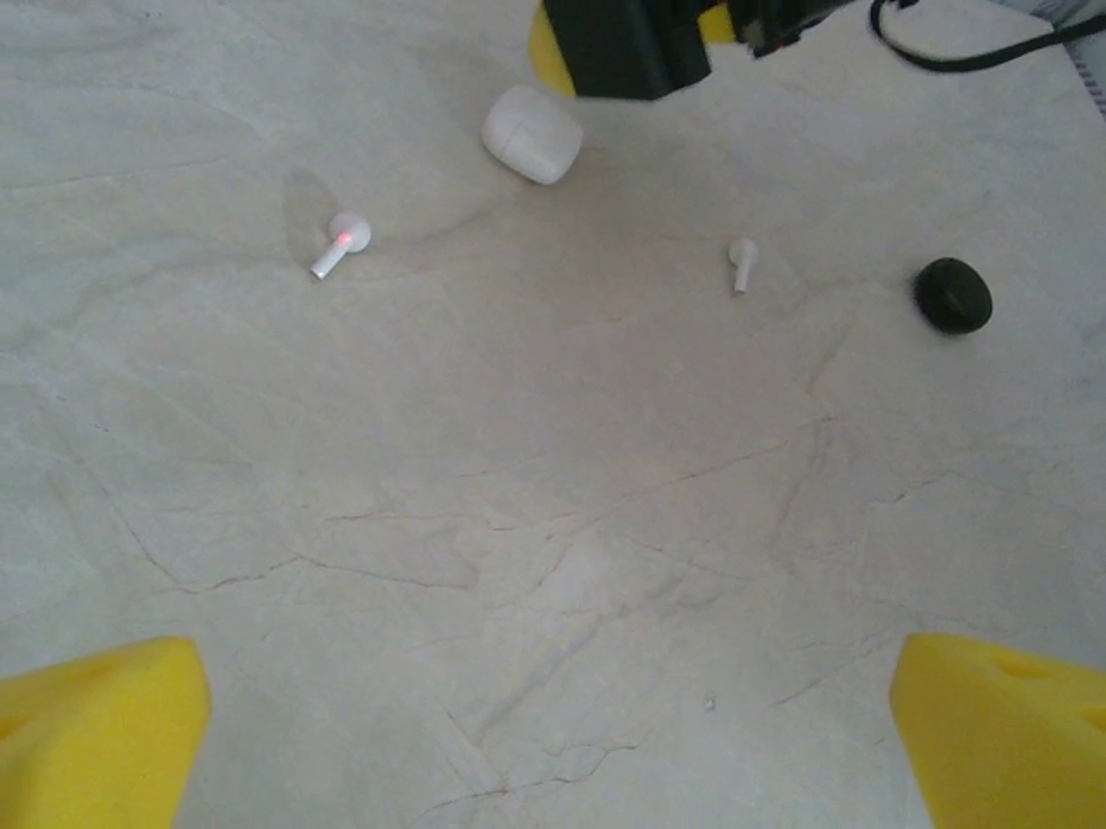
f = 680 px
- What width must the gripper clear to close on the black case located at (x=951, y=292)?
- 49mm
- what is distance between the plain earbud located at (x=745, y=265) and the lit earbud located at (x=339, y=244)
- 207mm
